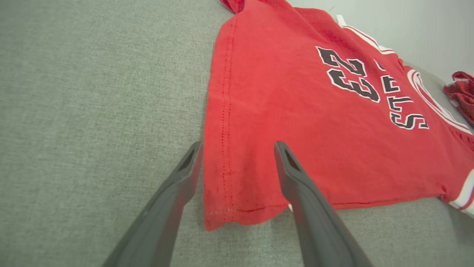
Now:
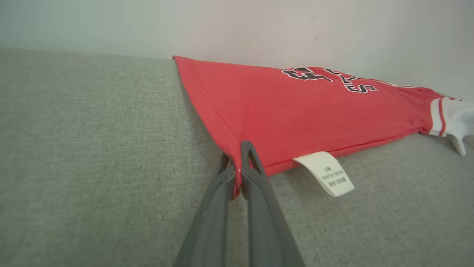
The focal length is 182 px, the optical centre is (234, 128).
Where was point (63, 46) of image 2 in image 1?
out of view
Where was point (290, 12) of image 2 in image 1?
out of view
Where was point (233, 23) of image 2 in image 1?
out of view
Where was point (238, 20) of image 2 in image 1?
out of view
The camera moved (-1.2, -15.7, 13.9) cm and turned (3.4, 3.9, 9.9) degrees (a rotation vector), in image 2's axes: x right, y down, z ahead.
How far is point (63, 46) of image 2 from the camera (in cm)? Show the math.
In image 1: out of view, so can't triangulate
Depth ≈ 25.9 cm
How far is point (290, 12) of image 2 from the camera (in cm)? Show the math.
In image 1: out of view, so can't triangulate
Depth ≈ 30.5 cm
